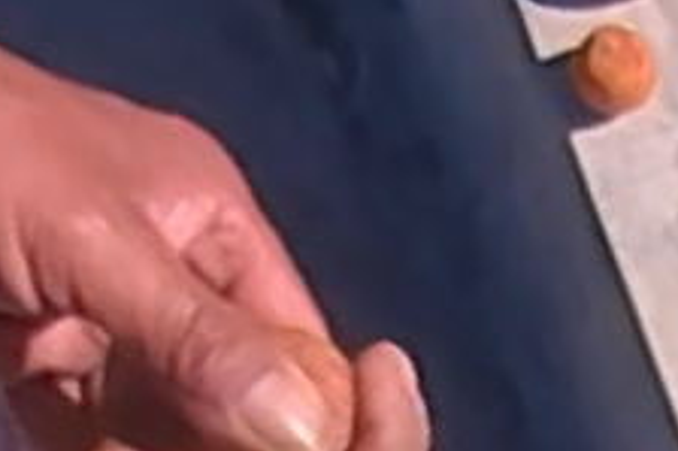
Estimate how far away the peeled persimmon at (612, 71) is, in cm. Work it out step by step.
Endpoints: (611, 23), (611, 119)
True span ≈ 5.8 cm
Span in the image = 119 - 23 = 96 px
Focal length ≈ 1980 px
Distance from the camera = focal length * true span / span in the image = 1980 * 5.8 / 96 = 119.6 cm
